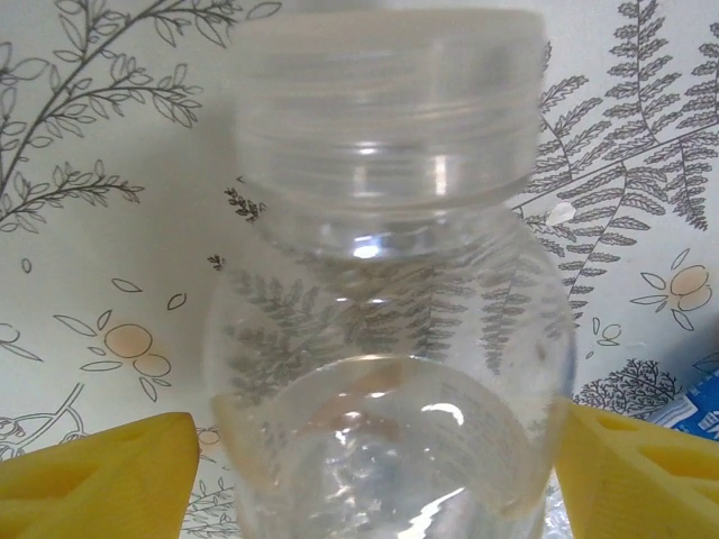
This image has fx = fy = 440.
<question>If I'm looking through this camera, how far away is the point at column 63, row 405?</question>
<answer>127 mm</answer>
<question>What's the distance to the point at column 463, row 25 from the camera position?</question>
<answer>84 mm</answer>
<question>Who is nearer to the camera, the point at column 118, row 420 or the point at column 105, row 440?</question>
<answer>The point at column 105, row 440</answer>
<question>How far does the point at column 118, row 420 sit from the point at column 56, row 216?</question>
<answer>68 mm</answer>
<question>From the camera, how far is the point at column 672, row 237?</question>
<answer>114 mm</answer>
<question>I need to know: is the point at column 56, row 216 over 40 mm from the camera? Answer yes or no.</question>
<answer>Yes</answer>
